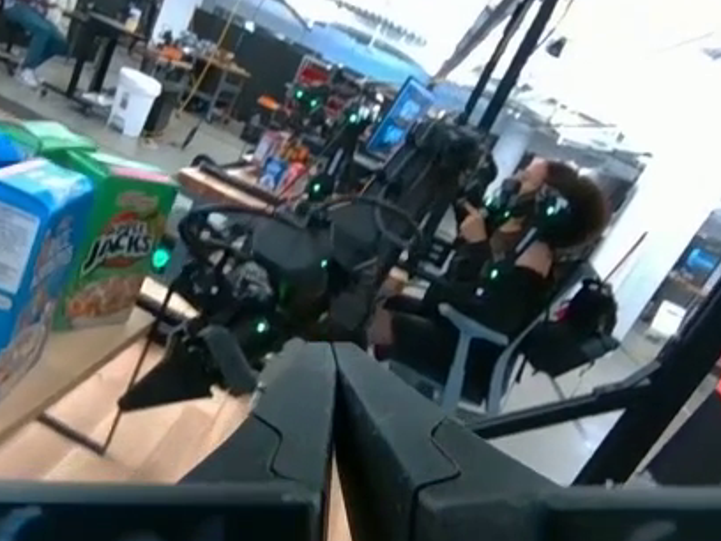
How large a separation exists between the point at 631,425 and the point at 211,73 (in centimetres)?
479.8

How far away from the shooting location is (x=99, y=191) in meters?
0.346

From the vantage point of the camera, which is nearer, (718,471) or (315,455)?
(315,455)

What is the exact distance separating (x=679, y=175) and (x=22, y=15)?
17.074 feet

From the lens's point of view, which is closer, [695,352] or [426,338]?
[695,352]

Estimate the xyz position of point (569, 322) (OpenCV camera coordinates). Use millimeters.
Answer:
(821, 208, 2404)

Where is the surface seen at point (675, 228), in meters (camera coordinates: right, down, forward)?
(2.299, -0.307, 4.541)

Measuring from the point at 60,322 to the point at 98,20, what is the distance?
17.080ft

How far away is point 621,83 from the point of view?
4436 mm

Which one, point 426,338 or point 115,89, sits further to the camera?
point 115,89

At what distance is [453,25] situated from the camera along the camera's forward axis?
4.566 metres

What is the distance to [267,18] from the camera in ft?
15.445

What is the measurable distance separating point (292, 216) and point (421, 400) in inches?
16.36

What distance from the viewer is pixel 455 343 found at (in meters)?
2.241

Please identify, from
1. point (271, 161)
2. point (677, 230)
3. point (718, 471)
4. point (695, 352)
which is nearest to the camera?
point (695, 352)

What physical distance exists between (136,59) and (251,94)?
1069 millimetres

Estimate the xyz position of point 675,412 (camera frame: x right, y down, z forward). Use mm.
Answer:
(356, 163, 702)

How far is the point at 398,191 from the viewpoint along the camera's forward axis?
62.0cm

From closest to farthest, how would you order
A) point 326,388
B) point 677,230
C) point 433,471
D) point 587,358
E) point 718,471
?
point 433,471, point 326,388, point 587,358, point 718,471, point 677,230

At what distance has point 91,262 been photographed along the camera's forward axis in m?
0.370

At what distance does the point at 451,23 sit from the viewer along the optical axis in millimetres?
4563

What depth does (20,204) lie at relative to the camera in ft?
0.831

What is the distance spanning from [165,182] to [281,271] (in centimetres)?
11.6
